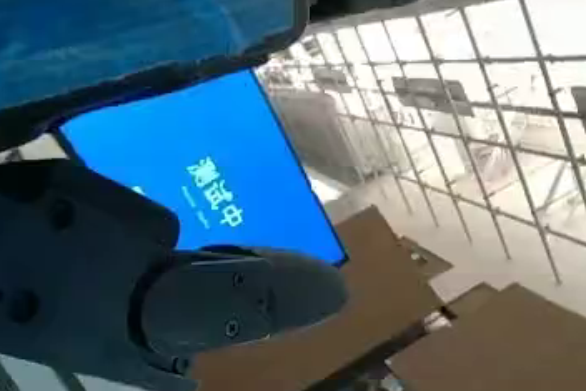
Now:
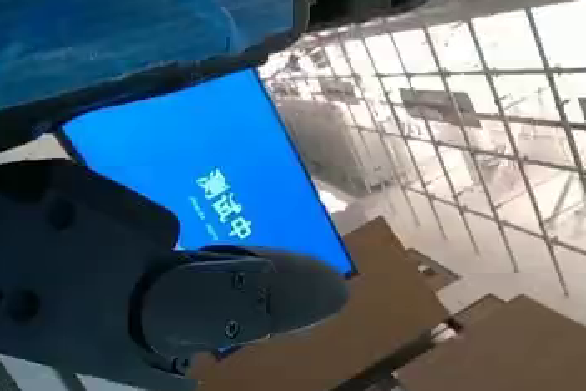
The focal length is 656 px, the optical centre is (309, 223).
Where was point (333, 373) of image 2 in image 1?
[327, 362]
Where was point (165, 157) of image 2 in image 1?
[156, 145]
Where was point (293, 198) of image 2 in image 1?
[288, 190]
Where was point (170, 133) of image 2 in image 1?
[161, 121]
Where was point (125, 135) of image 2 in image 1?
[115, 123]
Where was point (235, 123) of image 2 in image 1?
[226, 111]
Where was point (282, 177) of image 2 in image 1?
[273, 165]
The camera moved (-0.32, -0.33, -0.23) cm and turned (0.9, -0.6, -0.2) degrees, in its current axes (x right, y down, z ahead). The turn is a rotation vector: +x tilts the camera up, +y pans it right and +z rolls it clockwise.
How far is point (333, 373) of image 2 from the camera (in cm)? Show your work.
In image 1: (327, 362)
Lens distortion: small
With the camera's turn undone = (327, 362) rotated by (-0.9, 0.6, 0.2) degrees = (333, 373)
Disparity in x = 333 - 333 = 0 px, too small to triangulate
Depth by eye ≈ 384.8 cm
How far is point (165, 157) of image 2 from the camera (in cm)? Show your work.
In image 1: (156, 145)
Lens distortion: small
With the camera's turn undone = (156, 145) rotated by (-0.9, 0.6, 0.2) degrees = (164, 155)
Disparity in y = 155 - 157 = -2 px, too small to triangulate
Depth by eye ≈ 114.0 cm
